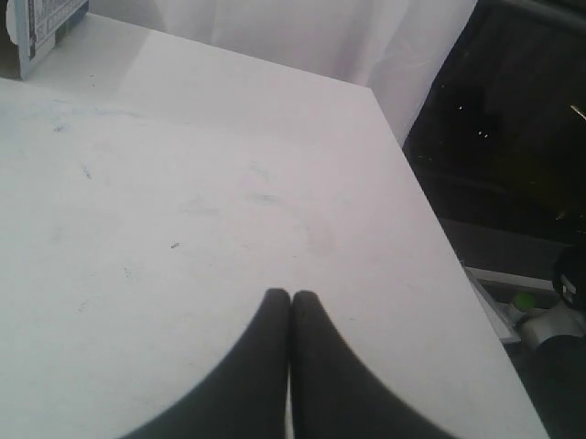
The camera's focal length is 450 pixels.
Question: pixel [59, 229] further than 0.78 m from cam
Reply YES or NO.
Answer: NO.

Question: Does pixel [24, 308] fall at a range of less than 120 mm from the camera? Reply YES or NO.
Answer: NO.

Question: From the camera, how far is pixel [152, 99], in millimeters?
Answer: 488 mm.

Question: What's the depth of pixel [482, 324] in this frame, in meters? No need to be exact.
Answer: 0.36 m.

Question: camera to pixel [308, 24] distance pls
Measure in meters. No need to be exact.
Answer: 0.71 m.

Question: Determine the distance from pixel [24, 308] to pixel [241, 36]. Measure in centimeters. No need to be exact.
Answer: 56 cm.

